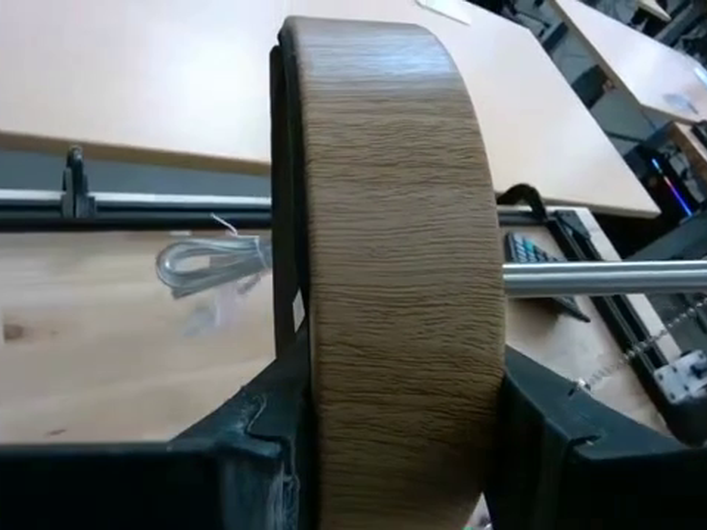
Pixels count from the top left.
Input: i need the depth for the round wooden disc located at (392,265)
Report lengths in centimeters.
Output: The round wooden disc located at (392,265) sits about 8 cm away.
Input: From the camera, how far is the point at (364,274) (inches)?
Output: Roughly 3 in.
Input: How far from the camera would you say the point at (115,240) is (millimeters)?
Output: Estimated at 437 mm.
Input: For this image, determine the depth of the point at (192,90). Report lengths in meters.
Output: Depth: 0.62 m.
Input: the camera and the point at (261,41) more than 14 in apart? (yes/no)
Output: Yes
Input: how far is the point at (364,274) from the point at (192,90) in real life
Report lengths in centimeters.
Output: I'd say 62 cm.
